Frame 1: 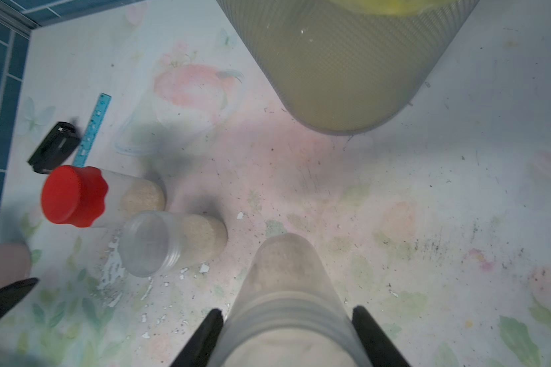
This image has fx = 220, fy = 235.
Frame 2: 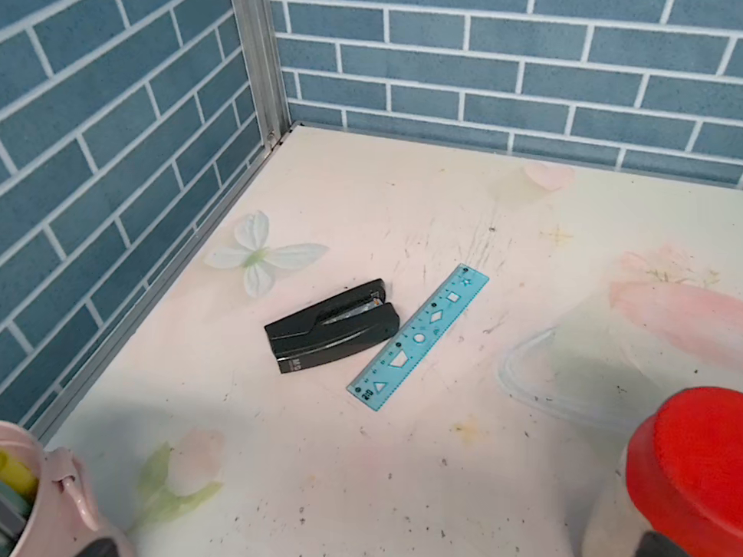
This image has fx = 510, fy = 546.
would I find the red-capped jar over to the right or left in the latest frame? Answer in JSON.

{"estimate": "right"}

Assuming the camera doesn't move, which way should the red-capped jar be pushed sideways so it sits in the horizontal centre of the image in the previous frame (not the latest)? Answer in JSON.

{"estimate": "right"}

